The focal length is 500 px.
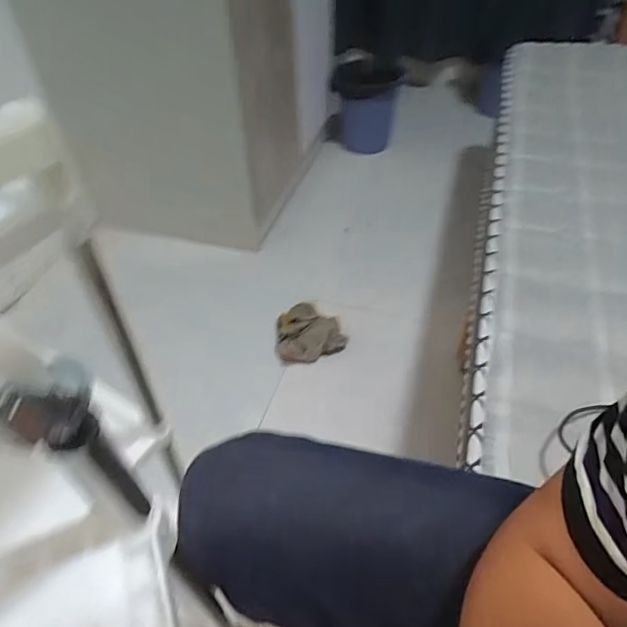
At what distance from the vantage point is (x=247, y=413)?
4.630ft

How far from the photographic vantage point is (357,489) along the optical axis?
360 mm

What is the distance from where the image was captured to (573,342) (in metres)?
0.648

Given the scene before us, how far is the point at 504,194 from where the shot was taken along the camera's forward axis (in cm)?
87.0

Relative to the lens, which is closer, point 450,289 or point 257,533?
point 257,533

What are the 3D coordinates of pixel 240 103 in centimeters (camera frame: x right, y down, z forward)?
(-13.7, -39.4, 92.4)

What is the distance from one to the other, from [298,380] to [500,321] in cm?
81.3

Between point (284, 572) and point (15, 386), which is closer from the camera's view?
point (15, 386)

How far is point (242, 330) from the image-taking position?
5.054 ft

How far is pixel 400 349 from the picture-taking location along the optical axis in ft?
4.636

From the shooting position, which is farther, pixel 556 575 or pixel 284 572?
pixel 284 572

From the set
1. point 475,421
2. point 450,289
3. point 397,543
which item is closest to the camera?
point 397,543

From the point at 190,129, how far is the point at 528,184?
69.4cm

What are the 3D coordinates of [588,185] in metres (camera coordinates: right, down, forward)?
(0.509, -0.237, 0.922)

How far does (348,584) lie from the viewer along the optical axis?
1.160ft

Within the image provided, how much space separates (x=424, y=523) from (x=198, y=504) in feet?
0.542

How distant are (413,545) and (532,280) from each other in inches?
20.30

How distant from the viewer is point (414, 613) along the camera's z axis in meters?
0.346

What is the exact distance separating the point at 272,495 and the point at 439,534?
11.8cm

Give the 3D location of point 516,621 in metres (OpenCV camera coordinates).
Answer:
(0.111, 0.168, 0.275)

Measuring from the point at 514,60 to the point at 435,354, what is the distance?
875 mm

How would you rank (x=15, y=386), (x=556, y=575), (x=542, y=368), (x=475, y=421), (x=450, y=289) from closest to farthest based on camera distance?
1. (x=15, y=386)
2. (x=556, y=575)
3. (x=475, y=421)
4. (x=542, y=368)
5. (x=450, y=289)

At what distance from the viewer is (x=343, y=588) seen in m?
0.354
